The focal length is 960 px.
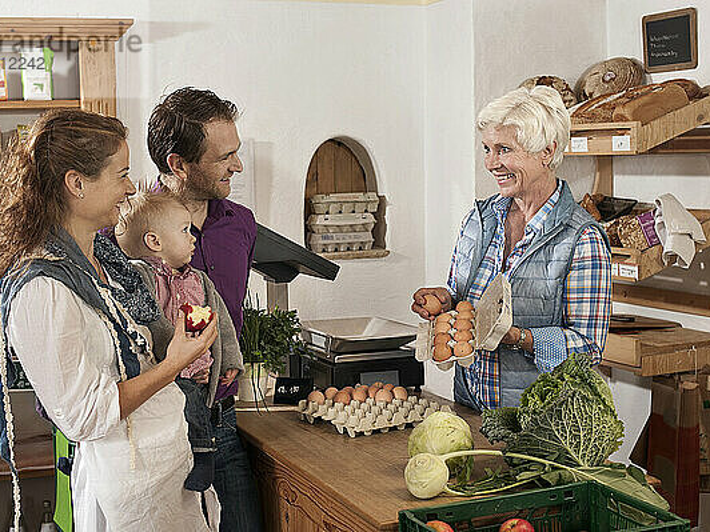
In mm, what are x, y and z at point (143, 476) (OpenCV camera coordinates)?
(-443, 442, 2007)

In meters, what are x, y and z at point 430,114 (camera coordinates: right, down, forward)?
(0.36, -0.72, 4.57)

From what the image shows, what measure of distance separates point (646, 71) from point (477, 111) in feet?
2.38

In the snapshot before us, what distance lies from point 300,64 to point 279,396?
2058mm

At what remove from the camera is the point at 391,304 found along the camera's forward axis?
4626 mm

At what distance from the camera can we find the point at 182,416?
2.08 m

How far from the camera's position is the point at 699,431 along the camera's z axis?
349 centimetres

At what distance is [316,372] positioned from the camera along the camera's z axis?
3.21 meters

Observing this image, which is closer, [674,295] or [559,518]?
[559,518]

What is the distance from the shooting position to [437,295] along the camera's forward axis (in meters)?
2.66

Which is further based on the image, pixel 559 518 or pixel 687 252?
pixel 687 252

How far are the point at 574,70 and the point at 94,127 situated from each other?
111 inches

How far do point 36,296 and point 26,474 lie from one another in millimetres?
2285

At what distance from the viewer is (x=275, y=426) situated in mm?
2610

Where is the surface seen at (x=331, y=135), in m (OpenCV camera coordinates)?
(-0.11, -0.60, 4.44)

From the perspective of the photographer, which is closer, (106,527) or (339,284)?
(106,527)

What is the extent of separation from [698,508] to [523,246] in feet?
5.12

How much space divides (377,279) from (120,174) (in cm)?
265

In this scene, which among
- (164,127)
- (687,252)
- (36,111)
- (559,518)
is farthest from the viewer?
(36,111)

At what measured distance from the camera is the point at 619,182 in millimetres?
4254

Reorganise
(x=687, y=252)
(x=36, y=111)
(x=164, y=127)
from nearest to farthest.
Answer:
(x=164, y=127)
(x=687, y=252)
(x=36, y=111)

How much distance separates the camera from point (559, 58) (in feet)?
14.0

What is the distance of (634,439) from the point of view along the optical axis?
4161mm
